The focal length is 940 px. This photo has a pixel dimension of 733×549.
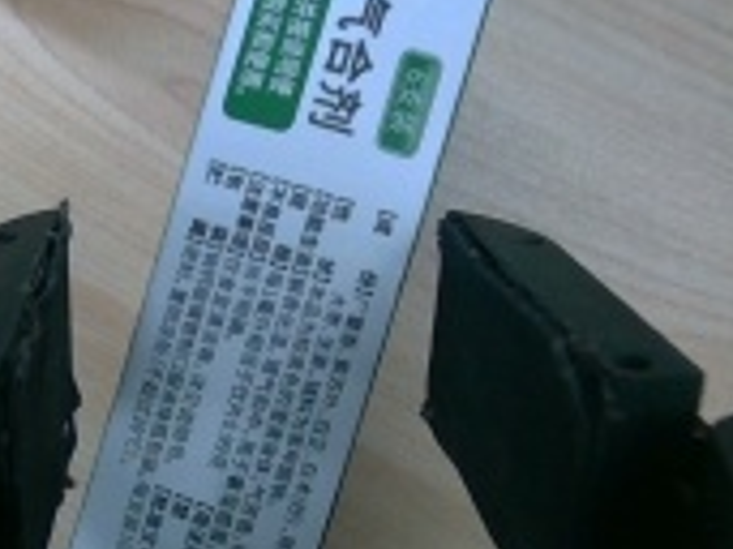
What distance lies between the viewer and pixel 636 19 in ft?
0.665

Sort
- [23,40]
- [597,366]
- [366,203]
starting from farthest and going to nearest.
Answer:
[23,40] > [366,203] > [597,366]

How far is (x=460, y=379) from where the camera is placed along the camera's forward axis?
0.100m

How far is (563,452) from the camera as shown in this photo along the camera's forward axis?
0.081 metres

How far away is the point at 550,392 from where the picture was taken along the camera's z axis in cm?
8.2

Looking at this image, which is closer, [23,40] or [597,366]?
[597,366]

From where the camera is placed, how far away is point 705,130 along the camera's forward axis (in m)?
0.205

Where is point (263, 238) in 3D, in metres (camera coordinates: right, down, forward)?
(-0.012, -0.004, 0.107)

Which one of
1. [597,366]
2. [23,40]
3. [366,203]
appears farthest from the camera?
[23,40]

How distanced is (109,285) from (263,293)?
3.78 inches

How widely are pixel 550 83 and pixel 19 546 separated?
156mm

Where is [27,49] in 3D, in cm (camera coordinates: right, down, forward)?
(-7.3, -4.9, 19.0)

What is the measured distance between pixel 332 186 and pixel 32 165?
0.358ft

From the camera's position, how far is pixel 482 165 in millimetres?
201

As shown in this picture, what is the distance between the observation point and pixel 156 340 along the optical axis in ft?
0.352

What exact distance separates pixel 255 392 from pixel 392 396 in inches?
3.67

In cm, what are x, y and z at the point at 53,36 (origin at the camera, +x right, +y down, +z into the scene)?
(-6.7, -5.1, 19.1)

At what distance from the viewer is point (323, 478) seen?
10.9 cm

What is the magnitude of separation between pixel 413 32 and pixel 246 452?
5.1cm

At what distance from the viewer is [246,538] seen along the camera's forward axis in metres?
0.109

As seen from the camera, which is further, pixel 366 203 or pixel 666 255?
pixel 666 255

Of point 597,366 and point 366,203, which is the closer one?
point 597,366

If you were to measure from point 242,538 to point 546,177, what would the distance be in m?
0.118
